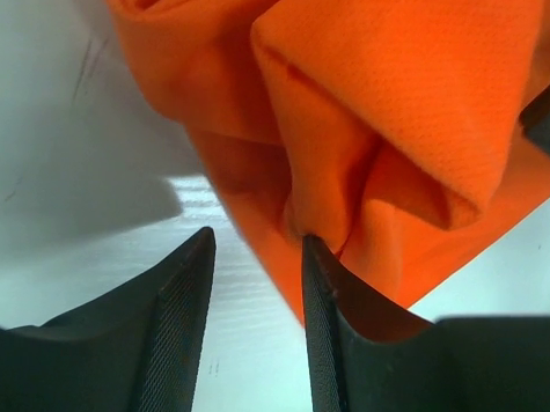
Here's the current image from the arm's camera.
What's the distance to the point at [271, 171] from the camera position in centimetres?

16 cm.

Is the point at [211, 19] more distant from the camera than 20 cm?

No.

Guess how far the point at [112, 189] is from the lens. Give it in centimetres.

14 cm.

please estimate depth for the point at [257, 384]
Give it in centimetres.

23 cm.

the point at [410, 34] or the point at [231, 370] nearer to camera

The point at [410, 34].

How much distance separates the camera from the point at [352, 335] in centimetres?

7 cm.

